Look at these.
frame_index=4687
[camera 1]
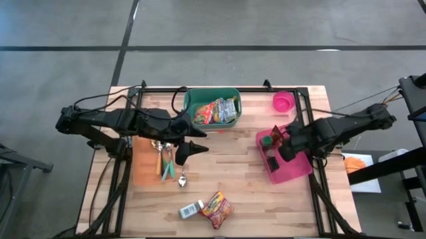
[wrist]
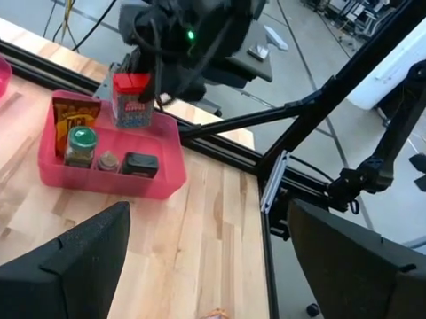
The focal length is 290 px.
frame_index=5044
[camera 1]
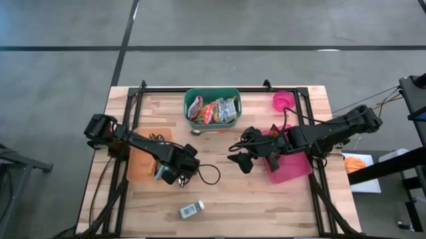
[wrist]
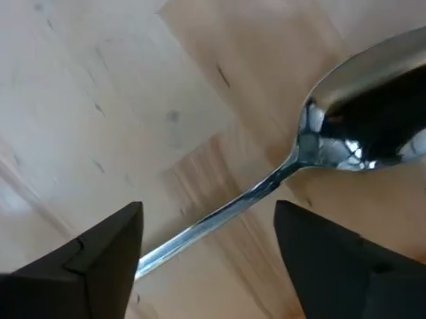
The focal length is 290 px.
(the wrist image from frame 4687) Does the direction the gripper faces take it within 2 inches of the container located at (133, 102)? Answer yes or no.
No.

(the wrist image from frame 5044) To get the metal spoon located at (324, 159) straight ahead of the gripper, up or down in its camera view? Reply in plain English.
Head up to aim at the metal spoon located at (324, 159).

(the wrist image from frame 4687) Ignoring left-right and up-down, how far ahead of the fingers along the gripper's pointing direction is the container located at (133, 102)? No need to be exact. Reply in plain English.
About 15 inches, forward only.

